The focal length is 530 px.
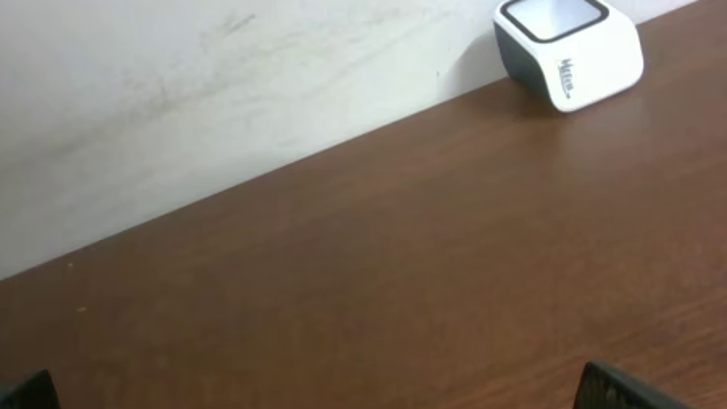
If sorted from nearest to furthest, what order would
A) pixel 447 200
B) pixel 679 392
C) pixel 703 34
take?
pixel 679 392
pixel 447 200
pixel 703 34

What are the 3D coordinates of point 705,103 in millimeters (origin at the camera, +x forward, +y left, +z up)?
(443, -275, 81)

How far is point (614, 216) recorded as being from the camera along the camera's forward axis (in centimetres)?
36.7

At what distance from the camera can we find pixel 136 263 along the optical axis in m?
0.555

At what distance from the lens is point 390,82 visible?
61.1 centimetres

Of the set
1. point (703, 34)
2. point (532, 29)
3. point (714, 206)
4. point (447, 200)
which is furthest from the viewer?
point (703, 34)

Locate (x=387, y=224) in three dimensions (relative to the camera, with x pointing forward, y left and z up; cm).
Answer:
(45.3, -2.0, -1.7)

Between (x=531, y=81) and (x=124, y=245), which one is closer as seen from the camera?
(x=531, y=81)

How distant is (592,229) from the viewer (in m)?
0.364

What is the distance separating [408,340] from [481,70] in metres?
0.388

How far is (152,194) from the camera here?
2.082ft

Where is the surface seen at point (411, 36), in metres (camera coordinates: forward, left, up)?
(0.591, -0.053, 0.188)

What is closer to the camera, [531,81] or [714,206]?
[714,206]

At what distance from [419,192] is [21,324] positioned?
1.450ft

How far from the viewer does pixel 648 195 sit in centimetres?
37.5

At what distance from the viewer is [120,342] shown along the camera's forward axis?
0.440 meters

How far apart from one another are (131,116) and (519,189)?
0.433 meters

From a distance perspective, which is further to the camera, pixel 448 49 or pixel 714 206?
pixel 448 49

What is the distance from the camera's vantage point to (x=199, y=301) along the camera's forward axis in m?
0.453

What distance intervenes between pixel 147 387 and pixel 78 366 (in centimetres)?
9.9

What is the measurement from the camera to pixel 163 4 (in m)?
0.538

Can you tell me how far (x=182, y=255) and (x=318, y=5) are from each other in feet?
0.994

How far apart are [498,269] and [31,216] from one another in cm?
57.6
